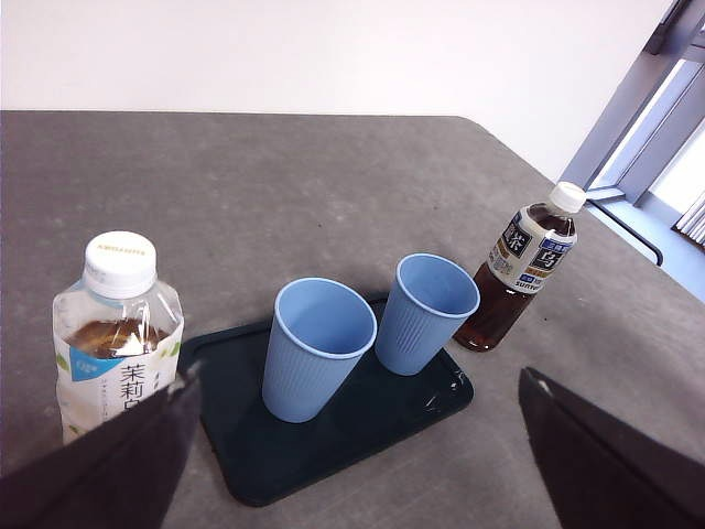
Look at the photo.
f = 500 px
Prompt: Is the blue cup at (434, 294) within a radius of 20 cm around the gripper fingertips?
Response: no

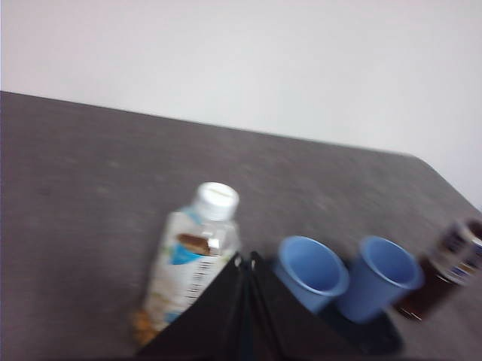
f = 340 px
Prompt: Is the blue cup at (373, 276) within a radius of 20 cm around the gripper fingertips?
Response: no

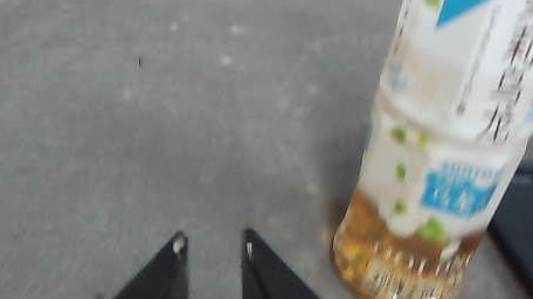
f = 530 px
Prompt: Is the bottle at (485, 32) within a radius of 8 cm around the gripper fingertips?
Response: no

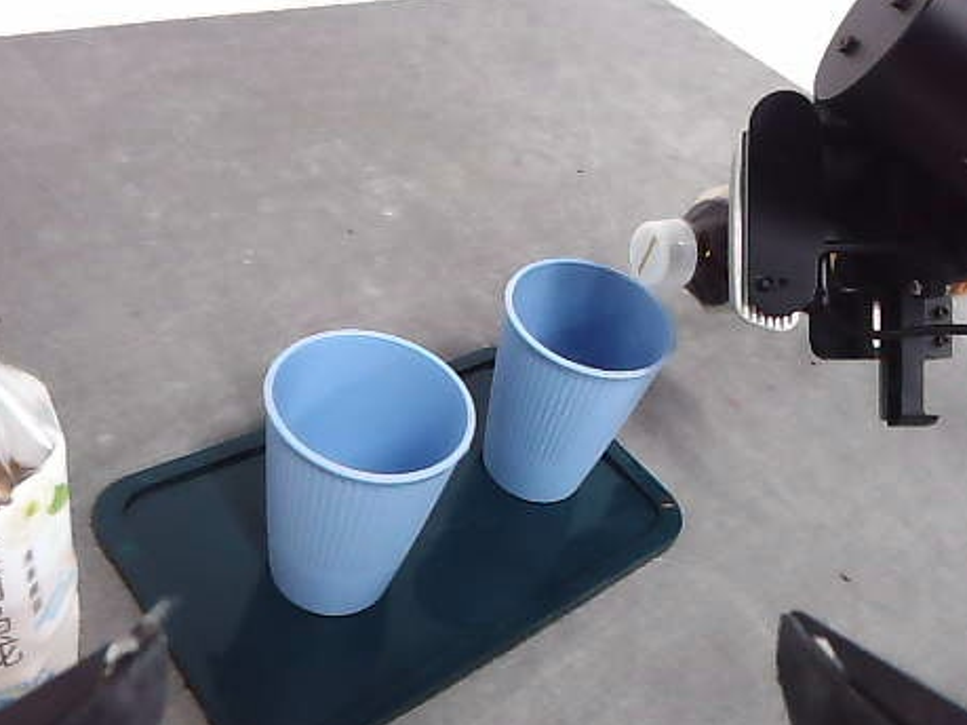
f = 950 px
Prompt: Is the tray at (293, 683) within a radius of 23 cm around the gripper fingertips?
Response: no

